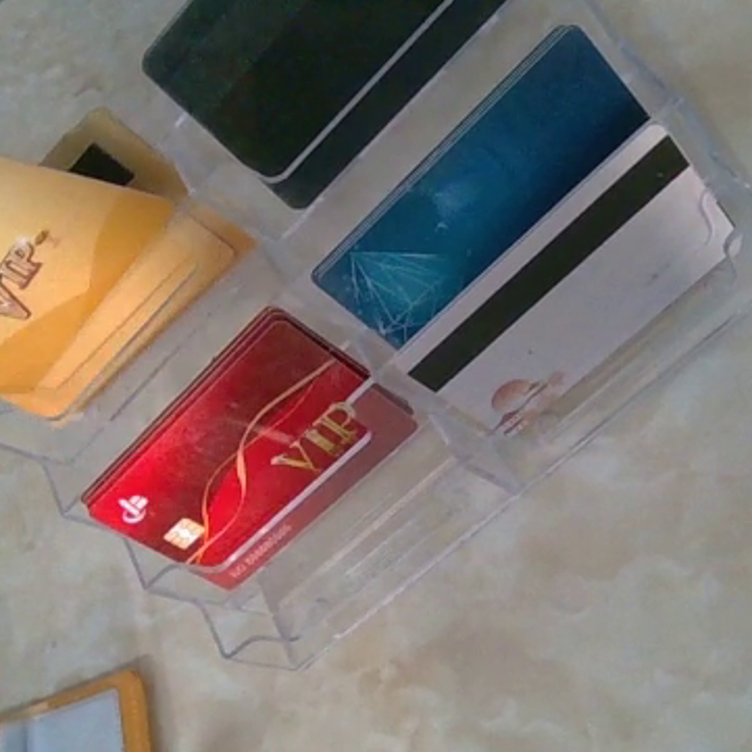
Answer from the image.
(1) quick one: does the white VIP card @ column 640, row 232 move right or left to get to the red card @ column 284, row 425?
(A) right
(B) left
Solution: B
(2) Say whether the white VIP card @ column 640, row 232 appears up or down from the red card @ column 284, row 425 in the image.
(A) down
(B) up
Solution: B
